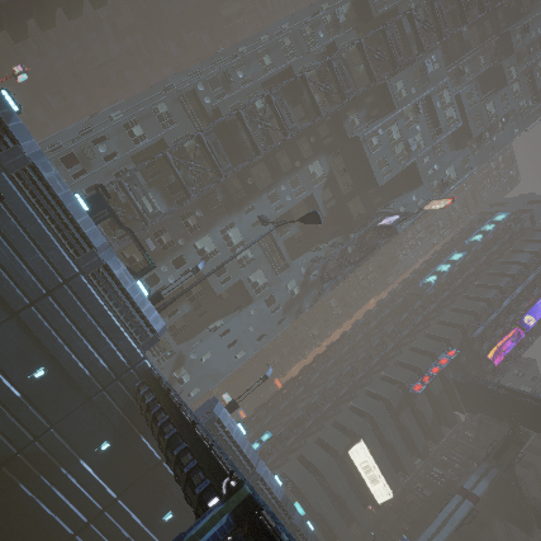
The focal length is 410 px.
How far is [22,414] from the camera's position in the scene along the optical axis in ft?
66.0

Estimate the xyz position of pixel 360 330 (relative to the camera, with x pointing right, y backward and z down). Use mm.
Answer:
(14395, -65698, 9764)

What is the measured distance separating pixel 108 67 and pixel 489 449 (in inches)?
3013

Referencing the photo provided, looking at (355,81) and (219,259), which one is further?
(355,81)

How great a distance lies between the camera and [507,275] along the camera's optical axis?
198ft

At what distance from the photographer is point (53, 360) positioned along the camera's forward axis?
68.5 ft

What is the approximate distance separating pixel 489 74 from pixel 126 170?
5041 cm

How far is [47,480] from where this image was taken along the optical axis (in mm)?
20980

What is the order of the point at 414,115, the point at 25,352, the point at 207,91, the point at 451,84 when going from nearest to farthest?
1. the point at 25,352
2. the point at 207,91
3. the point at 414,115
4. the point at 451,84

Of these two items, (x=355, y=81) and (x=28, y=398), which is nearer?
(x=28, y=398)

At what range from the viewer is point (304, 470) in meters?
45.6

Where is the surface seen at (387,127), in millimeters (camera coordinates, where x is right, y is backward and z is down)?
(12440, -45177, -15293)

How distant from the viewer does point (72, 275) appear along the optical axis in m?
20.9

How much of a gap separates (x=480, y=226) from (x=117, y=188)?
6084 centimetres

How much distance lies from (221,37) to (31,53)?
101 feet

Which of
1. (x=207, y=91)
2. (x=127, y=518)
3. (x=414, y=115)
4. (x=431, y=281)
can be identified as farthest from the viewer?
(x=431, y=281)

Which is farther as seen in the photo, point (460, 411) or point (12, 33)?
point (460, 411)

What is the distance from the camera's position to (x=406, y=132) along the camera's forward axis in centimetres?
4636

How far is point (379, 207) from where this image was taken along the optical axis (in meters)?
49.0

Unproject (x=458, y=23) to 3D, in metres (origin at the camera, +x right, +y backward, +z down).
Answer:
(23.15, -53.22, -30.53)

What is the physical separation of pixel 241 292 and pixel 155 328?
20638 mm

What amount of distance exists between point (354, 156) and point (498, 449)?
38.5 meters

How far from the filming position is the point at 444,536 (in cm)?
4271
